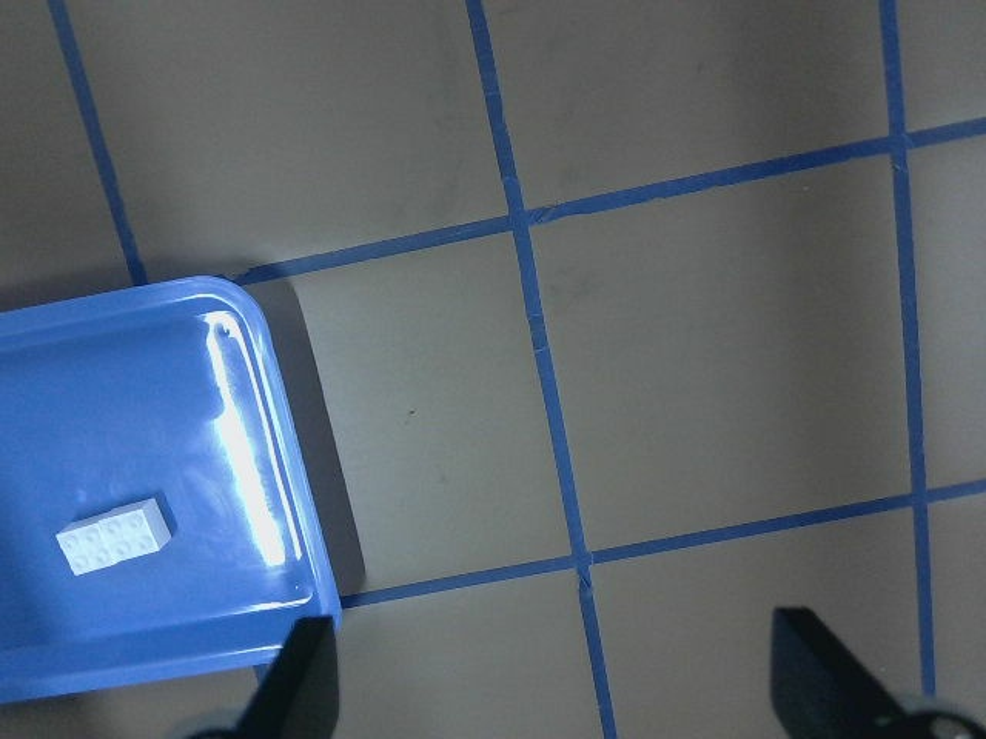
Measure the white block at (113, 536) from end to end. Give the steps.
Actual size ≈ 6.9 cm
Edges: (63, 552), (163, 521)
Apparent size = √((163 - 63)² + (552 - 521)²) = 105 px
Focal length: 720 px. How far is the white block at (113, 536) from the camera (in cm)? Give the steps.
Depth = focal length × actual size / apparent size = 720 × 6.9 / 105 = 47.3 cm
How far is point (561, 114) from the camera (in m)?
0.436
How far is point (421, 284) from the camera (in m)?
0.460
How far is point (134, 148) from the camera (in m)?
0.441
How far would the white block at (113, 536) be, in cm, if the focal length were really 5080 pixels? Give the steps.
Depth = focal length × actual size / apparent size = 5080 × 6.9 / 105 = 333.8 cm
